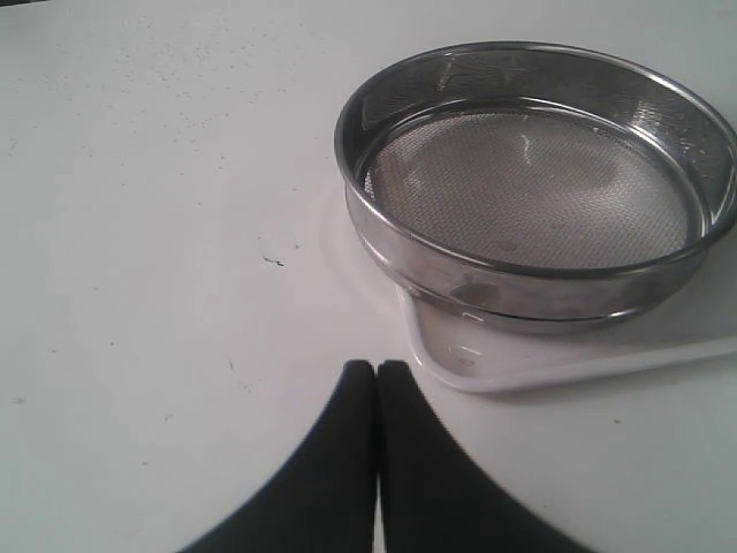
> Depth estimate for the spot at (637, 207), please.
approximately 32.3 cm
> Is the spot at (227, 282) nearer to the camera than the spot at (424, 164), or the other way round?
the spot at (227, 282)
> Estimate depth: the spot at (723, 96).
approximately 41.0 cm
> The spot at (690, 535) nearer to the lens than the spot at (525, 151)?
yes
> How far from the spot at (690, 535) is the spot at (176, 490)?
approximately 19.9 cm
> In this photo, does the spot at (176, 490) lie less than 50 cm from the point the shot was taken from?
yes
